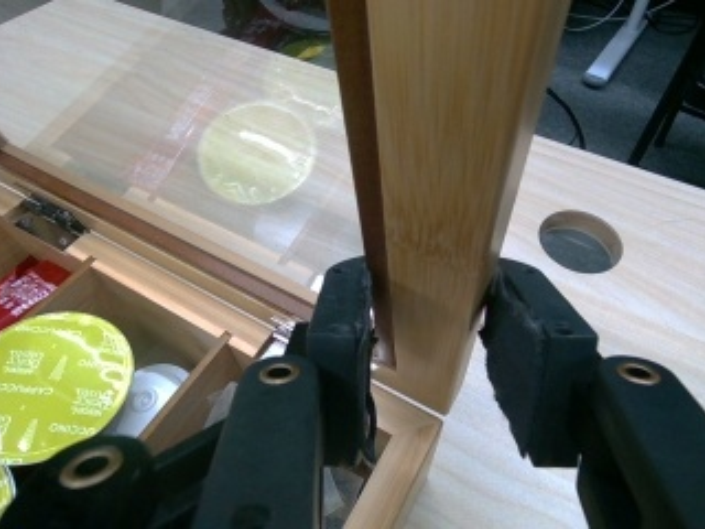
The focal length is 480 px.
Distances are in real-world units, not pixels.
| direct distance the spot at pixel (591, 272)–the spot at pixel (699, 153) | 50.1 in |
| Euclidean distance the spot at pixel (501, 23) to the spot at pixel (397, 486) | 5.0 in |
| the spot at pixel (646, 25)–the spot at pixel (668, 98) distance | 42.3 in |
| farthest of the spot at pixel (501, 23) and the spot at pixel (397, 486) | the spot at pixel (397, 486) |
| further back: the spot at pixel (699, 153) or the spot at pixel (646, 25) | the spot at pixel (646, 25) |
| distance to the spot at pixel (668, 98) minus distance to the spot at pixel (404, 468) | 27.4 in |
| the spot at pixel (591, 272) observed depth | 10.8 in |
